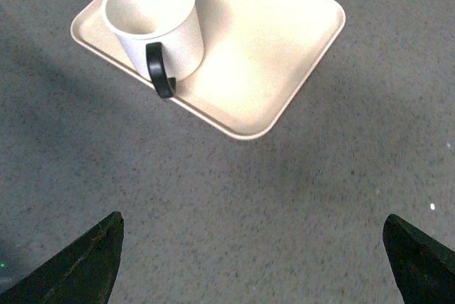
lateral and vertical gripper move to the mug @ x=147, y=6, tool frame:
left by 9.6 cm, then up by 3.7 cm
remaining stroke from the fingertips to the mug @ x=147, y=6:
29.6 cm
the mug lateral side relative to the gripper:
left
